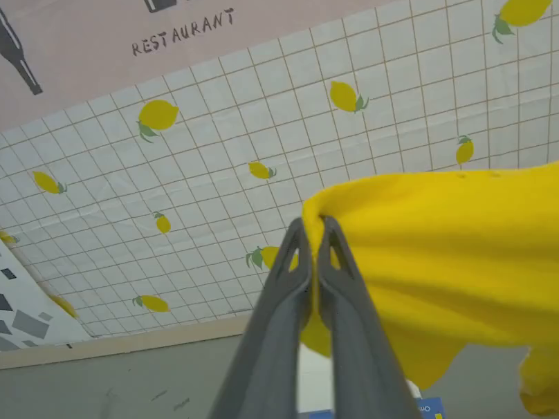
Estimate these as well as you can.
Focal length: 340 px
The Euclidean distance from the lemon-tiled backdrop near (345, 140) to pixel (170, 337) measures 68.0 centimetres.
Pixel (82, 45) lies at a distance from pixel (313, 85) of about 37.2 centimetres.
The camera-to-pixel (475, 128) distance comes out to 54.3 centimetres.
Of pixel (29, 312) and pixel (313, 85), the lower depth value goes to pixel (313, 85).
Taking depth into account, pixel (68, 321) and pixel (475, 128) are 102.8 centimetres apart.
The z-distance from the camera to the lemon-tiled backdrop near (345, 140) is 57.8 centimetres.
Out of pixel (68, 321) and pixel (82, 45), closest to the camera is pixel (82, 45).
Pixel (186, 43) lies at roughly 52.6 centimetres from the camera.
